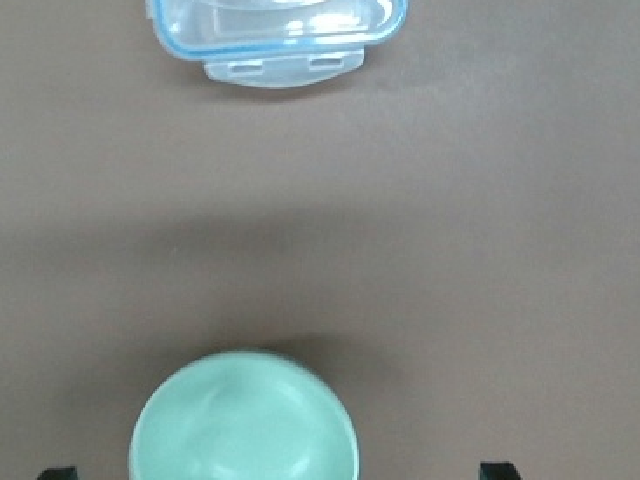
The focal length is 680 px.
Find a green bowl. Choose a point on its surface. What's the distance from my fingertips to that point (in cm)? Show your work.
Where the fingertips would meet: at (280, 477), depth ≈ 16.4 cm
Green bowl: at (245, 451), depth ≈ 43.4 cm
Ahead = object depth − fingertip depth = 43.4 − 16.4 = 27.0 cm
Right of the fingertips ≈ -4.1 cm
Down from the fingertips ≈ 8.2 cm
Total distance = √(ahead² + right² + down²) = √(27.0² + (-4.1)² + 8.2²) = 28.5 cm
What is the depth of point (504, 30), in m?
0.401
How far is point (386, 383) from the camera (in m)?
0.434
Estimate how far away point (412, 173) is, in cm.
41.5
